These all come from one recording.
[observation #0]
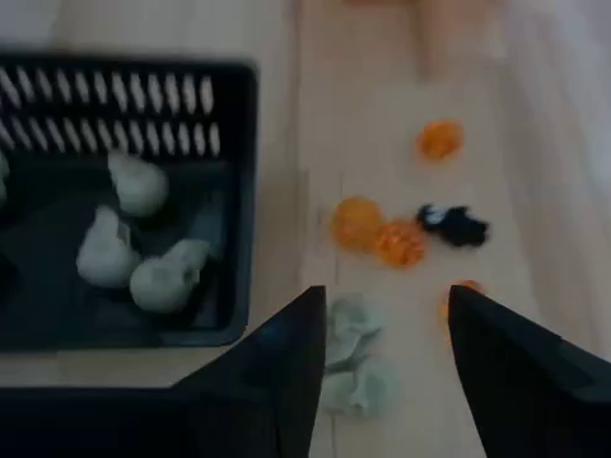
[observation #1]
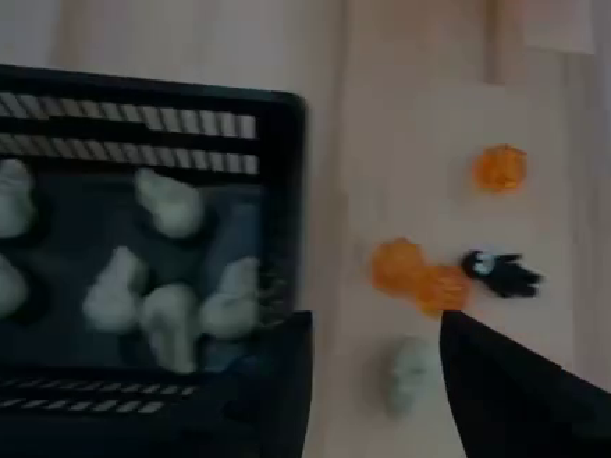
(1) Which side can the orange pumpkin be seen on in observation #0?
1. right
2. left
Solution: 1. right
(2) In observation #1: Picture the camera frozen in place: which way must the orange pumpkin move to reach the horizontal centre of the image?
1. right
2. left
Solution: 2. left
